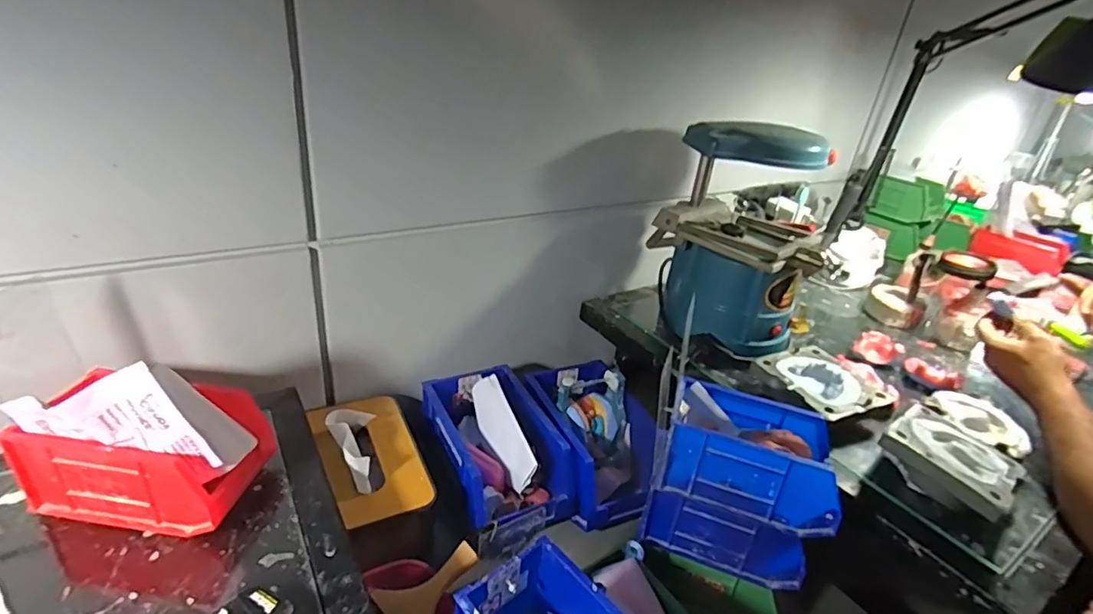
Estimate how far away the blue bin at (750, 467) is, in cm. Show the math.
Edges: (668, 444), (839, 494)
Actual span ~ 18.5 cm
Apparent span = sqrt((839 - 668)**2 + (494 - 444)**2) = 178 px
Focal length ~ 550 px
Depth = focal length * actual span / apparent span = 550 * 18.5 / 178 = 57.2 cm
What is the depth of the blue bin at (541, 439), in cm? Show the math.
Edges: (439, 378), (509, 555)
Actual span ~ 25.7 cm
Apparent span = sqrt((509 - 439)**2 + (555 - 378)**2) = 190 px
Depth = focal length * actual span / apparent span = 550 * 25.7 / 190 = 74.4 cm
